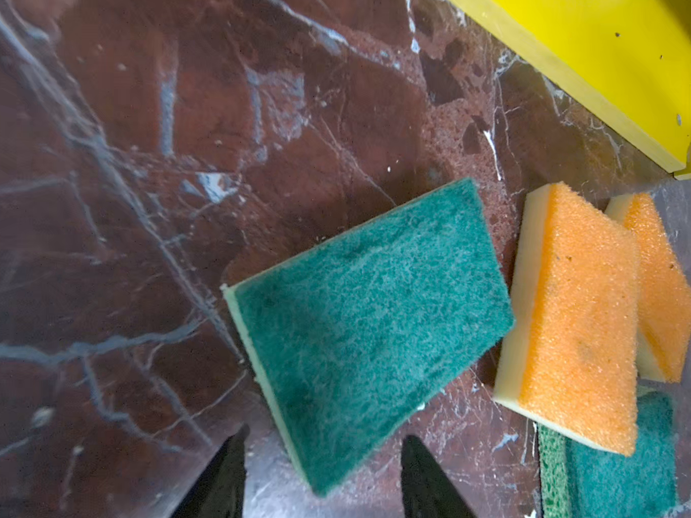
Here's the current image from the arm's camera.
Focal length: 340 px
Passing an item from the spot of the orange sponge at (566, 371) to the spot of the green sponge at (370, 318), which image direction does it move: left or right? Left.
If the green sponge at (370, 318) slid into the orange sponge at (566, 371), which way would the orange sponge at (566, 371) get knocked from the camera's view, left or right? Right.
